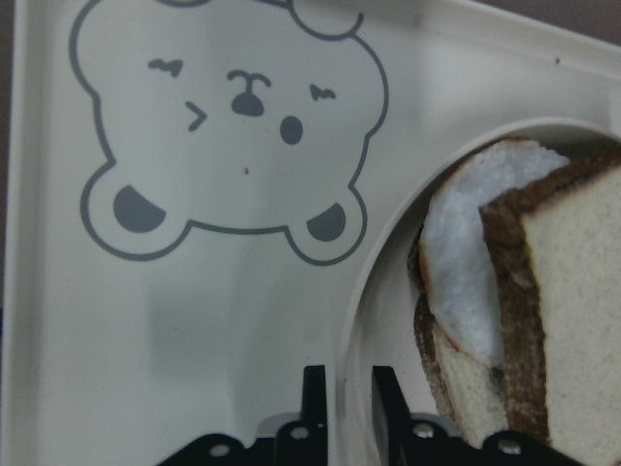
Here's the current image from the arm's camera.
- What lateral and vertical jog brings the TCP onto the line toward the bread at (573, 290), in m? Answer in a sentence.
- Translate 0.08 m to the right and 0.04 m up.
